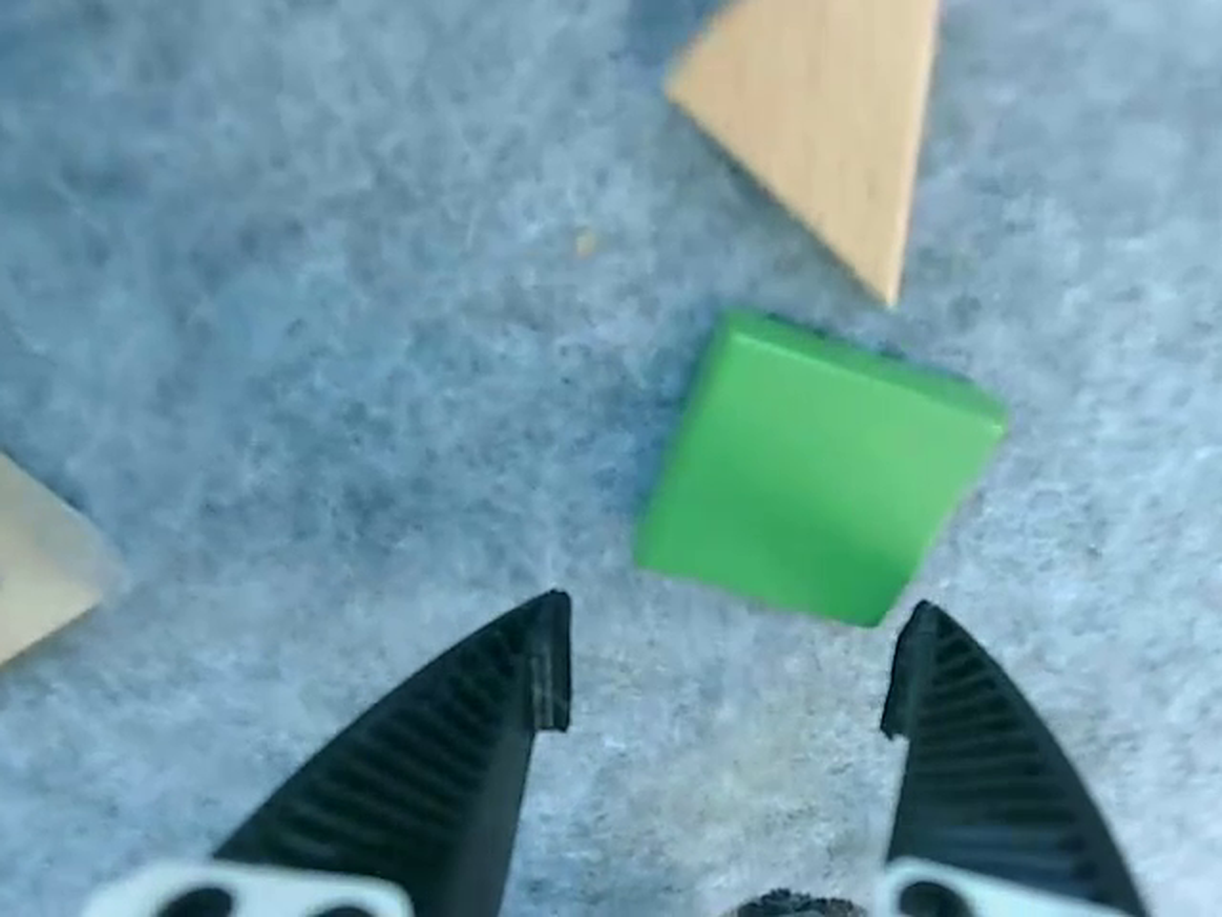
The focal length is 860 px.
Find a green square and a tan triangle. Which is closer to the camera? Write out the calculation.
Green square: at (821, 459), depth ≈ 10.1 cm
Tan triangle: at (808, 86), depth ≈ 7.8 cm
Depths: 7.8 < 10.1
Closer: tan triangle
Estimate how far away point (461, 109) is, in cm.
8.9
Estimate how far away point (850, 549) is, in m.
0.108
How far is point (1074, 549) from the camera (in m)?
0.118
